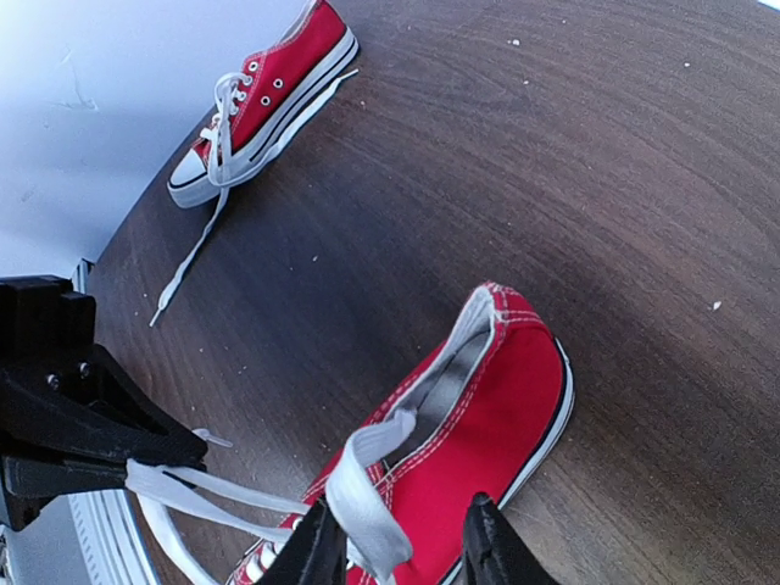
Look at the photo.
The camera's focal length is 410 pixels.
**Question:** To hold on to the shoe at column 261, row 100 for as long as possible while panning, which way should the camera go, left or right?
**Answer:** left

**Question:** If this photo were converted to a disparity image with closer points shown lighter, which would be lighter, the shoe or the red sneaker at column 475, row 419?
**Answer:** the red sneaker

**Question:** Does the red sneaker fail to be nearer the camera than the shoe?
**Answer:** no

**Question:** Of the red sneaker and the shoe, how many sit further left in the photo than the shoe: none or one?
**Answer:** none

